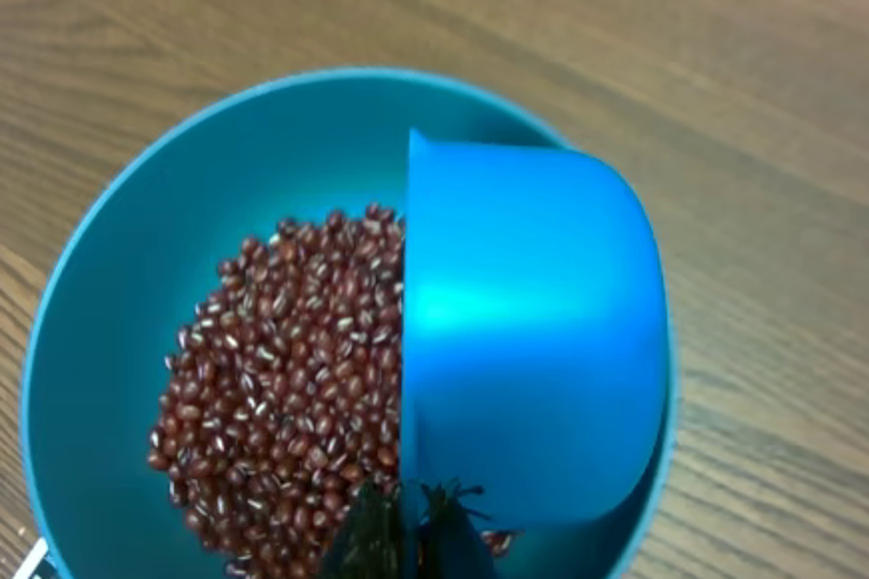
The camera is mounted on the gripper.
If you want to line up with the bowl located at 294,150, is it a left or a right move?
For the bowl located at 294,150, it's left.
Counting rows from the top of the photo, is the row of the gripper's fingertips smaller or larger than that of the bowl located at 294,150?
The row number is larger for the gripper's fingertips.
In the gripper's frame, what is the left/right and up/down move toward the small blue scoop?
Roughly 1.8 cm to the right and 2.6 cm up.
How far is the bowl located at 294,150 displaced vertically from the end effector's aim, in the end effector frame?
Target offset 2.6 cm up.
